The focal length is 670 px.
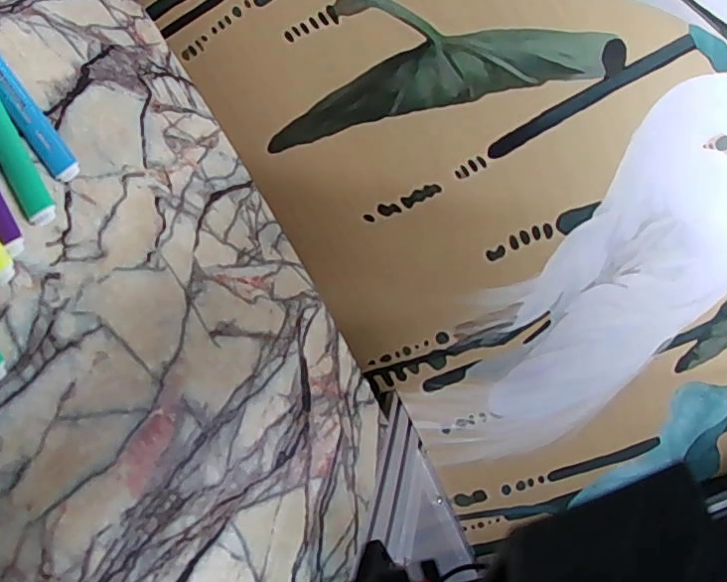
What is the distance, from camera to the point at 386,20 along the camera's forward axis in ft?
1.874

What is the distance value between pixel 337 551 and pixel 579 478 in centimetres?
39.0

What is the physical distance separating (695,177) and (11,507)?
0.632 metres

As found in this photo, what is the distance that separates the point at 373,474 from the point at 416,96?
0.345 metres

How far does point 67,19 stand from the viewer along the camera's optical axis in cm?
40.8

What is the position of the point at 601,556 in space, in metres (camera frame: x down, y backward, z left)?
(0.031, -0.074, -0.031)

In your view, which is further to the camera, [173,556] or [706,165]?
[706,165]

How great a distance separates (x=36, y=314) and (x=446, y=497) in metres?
0.594

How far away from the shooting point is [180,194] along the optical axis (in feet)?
1.502

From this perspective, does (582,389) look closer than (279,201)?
No

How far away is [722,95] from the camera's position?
21.63 inches

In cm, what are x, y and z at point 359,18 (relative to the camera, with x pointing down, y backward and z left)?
(-25.0, -57.3, -0.6)

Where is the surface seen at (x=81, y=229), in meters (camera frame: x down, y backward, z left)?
(-0.036, -0.343, 0.153)

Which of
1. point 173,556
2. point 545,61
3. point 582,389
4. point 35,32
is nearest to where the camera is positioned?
point 173,556

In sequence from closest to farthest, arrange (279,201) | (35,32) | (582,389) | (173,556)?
(173,556) → (35,32) → (279,201) → (582,389)

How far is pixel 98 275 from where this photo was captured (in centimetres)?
34.3

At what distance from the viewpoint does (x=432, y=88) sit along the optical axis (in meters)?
0.593

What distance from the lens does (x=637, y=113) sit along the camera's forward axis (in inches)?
22.56

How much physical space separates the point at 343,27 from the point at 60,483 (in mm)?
471

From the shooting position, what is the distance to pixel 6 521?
0.745 feet

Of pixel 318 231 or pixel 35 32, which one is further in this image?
pixel 318 231

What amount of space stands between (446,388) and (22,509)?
53.4 cm

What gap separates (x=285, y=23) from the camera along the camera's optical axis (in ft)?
1.908
